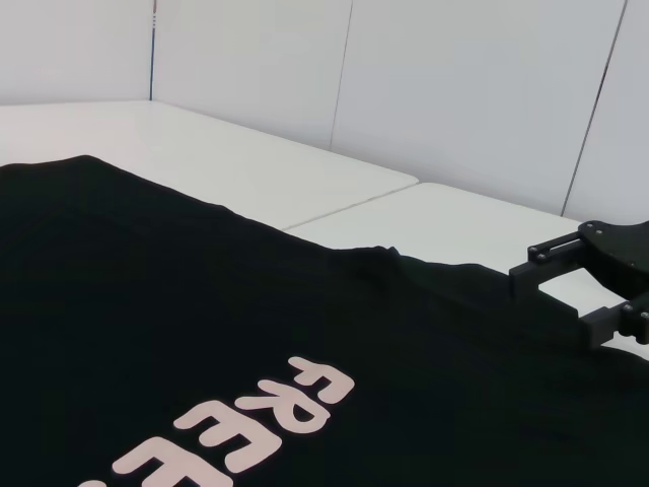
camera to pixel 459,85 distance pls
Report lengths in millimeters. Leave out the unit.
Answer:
833
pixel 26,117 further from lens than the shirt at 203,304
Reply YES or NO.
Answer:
YES
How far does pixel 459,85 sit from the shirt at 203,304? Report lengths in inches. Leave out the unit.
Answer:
21.5
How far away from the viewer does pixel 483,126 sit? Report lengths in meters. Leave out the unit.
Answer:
0.834
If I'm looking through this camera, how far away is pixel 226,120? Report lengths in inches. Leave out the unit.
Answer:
40.2
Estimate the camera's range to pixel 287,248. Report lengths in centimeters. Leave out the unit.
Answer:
54.9
